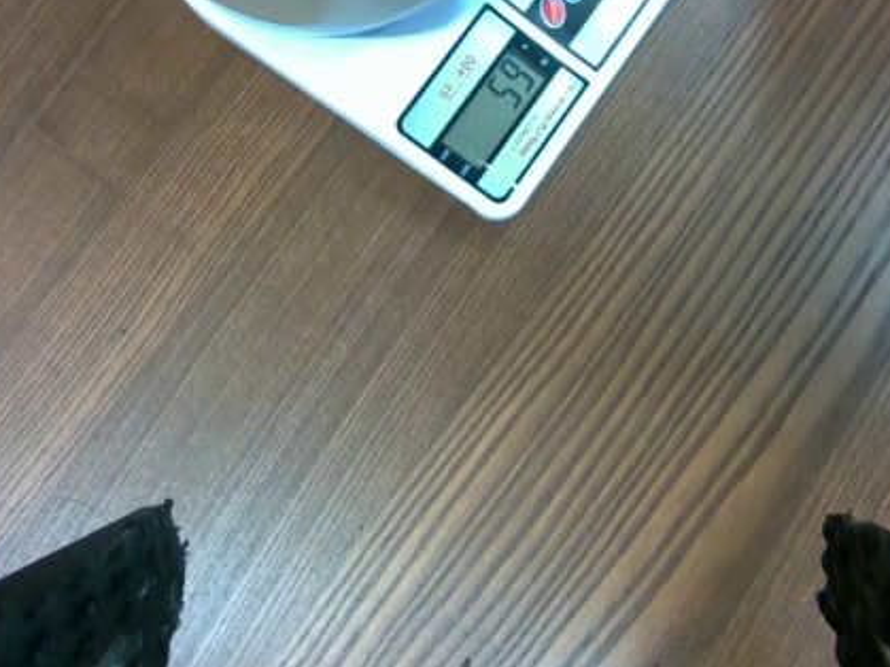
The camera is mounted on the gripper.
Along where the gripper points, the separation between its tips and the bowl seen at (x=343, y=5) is 6.6 inches.
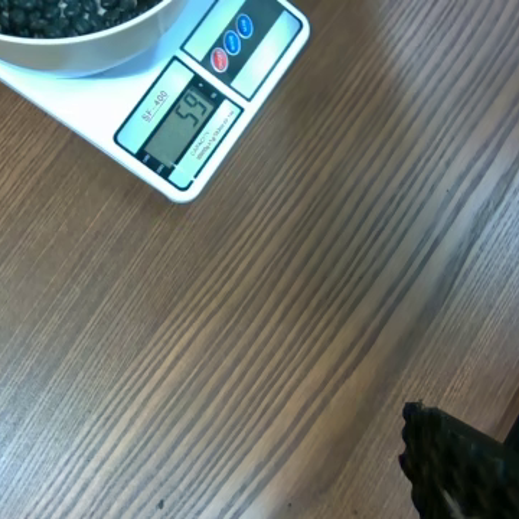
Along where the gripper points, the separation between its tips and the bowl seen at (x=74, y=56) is 6.6 inches.
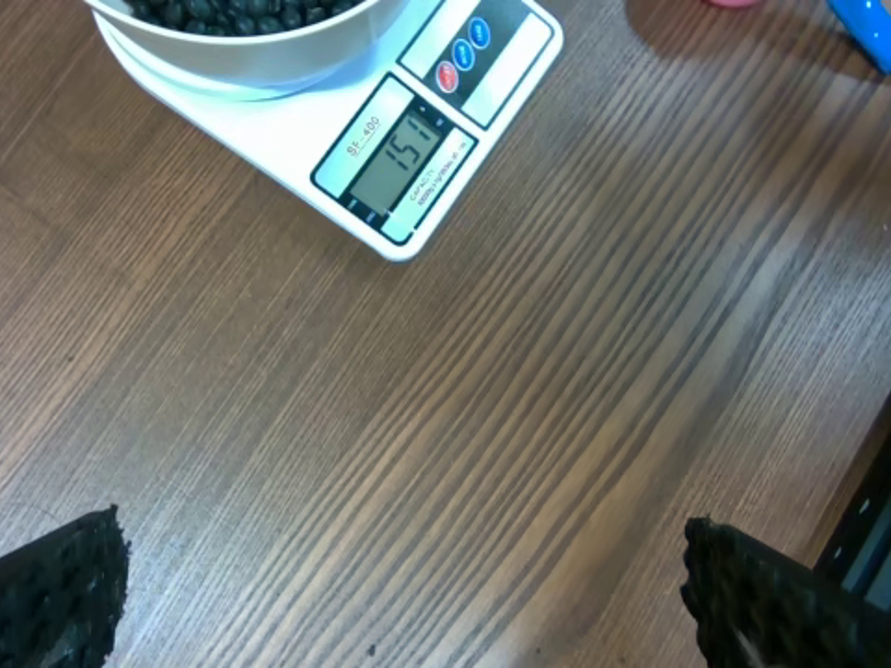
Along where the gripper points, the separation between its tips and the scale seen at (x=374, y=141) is 8.9 inches.
